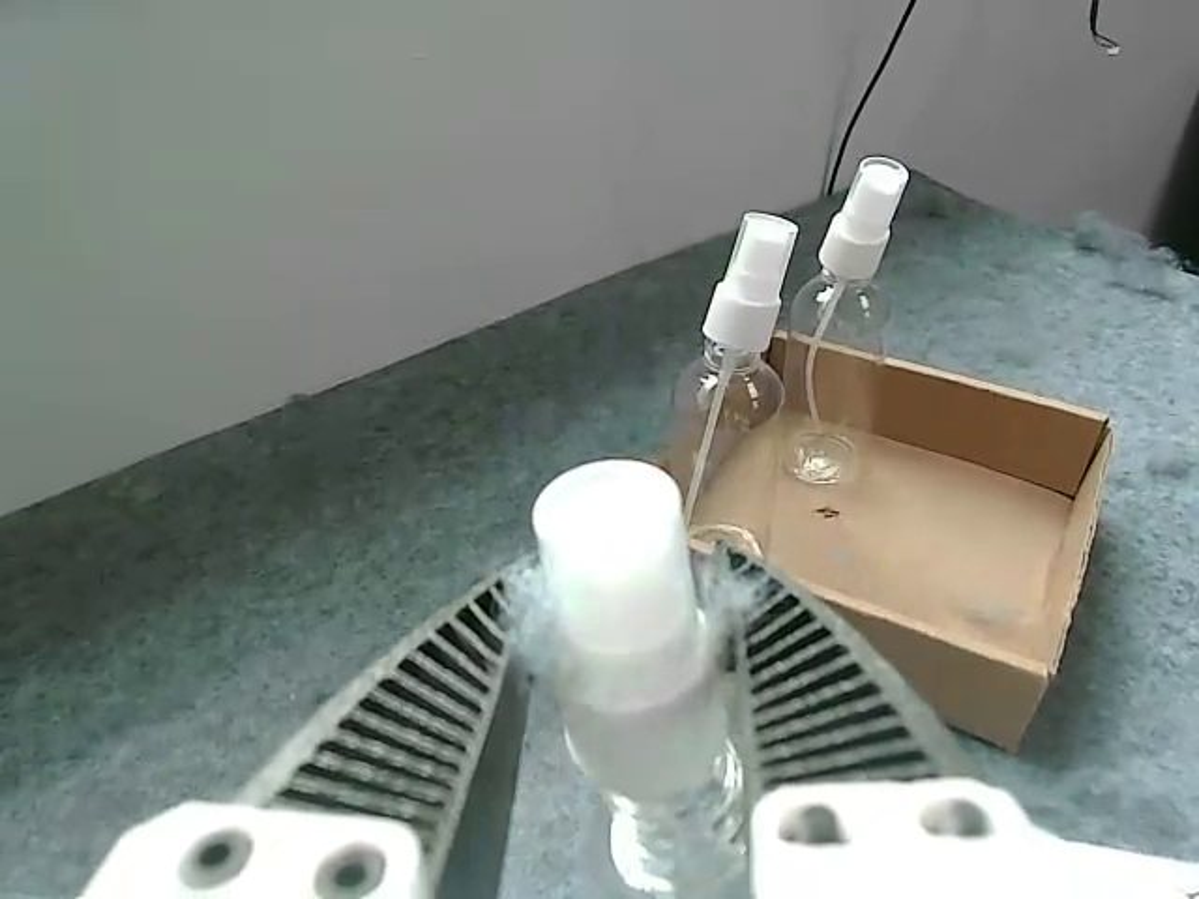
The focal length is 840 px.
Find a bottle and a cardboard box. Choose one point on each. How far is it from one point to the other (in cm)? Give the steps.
Bottle: at (838, 309), depth ≈ 34.2 cm
Cardboard box: at (950, 551), depth ≈ 35.7 cm
Gap across the image ≈ 11.2 cm
Depth gap = 35.7 − 34.2 = 1.5 cm
Total distance = √(gap across the image² + depth gap²) = √(11.2² + 1.5²) = 11.3 cm
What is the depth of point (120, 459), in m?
0.416
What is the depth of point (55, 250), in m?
0.356
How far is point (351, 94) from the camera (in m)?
0.399
